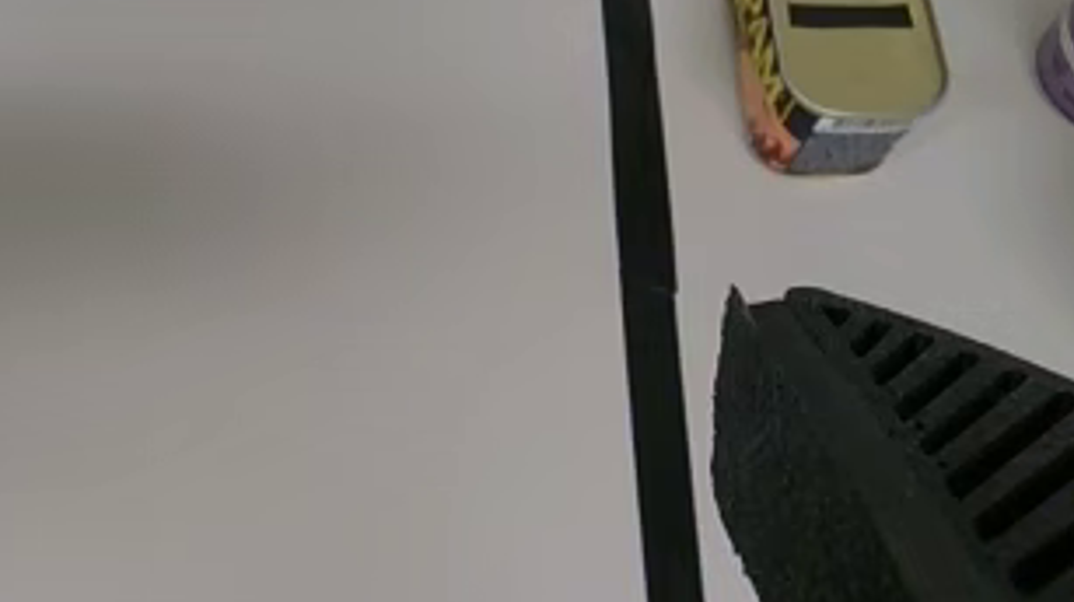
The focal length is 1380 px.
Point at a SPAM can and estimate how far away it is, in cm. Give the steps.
Location: (844, 68)
Edge pixels: (739, 42), (927, 0)
Size in the image = √((927 - 739)² + (42 - 0)²) = 193 px
Real size ≈ 6.3 cm
Depth = focal length × real size / size in the image = 1380 × 6.3 / 193 = 45.0 cm
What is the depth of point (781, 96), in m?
0.461
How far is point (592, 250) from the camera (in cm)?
47.8
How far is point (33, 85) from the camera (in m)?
0.501
